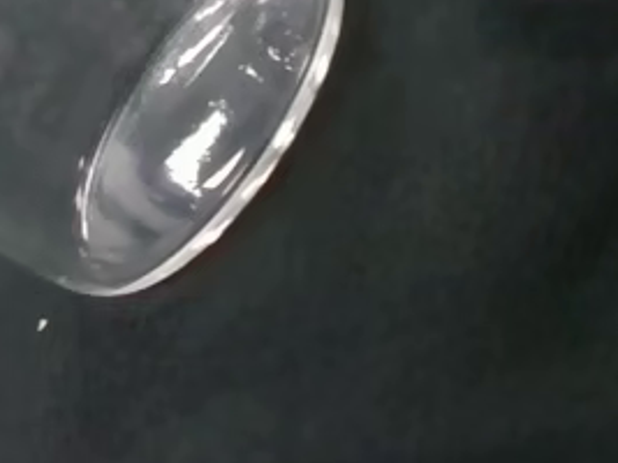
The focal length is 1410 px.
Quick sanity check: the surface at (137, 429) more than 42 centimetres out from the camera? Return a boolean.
False
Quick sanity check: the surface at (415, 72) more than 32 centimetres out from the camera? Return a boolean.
False
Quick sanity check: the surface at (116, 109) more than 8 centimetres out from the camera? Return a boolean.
True
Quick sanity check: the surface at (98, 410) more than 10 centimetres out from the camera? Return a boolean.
True
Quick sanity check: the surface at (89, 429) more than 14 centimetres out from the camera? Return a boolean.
True
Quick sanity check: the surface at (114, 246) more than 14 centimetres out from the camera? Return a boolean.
True
